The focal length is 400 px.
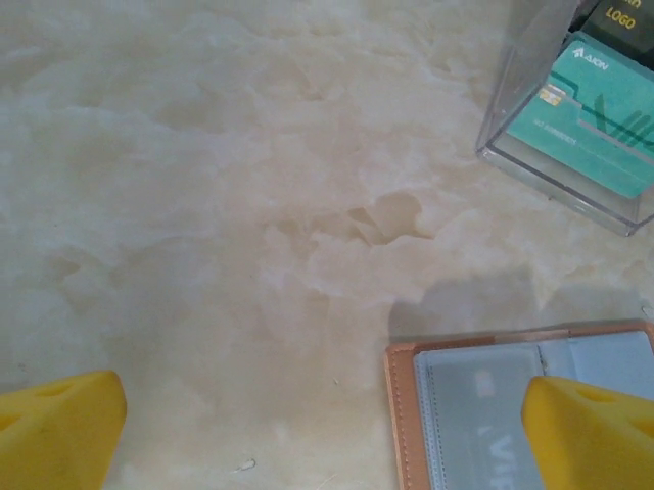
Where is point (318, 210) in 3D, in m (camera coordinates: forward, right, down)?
(0.197, -0.001, -0.018)

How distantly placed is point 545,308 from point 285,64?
0.624 feet

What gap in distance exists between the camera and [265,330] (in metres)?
0.175

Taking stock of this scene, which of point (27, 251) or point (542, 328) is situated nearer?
point (27, 251)

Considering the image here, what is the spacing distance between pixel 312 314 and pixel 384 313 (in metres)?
0.035

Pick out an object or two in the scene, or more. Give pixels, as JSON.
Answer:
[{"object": "clear tray", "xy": [511, 108]}]

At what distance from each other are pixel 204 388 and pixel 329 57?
184 mm

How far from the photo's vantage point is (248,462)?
0.159m

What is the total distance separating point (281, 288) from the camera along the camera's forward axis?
0.182 metres

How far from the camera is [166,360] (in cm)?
16.3

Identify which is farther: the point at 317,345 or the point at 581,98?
the point at 581,98

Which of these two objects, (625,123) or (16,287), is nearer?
(16,287)

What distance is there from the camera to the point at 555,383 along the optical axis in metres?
0.084

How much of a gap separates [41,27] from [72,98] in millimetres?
42

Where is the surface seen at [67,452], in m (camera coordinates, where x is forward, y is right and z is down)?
(0.075, -0.048, 0.039)

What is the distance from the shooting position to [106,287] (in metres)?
0.166

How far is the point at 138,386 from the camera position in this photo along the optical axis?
6.22 inches

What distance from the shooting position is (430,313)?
0.194 m
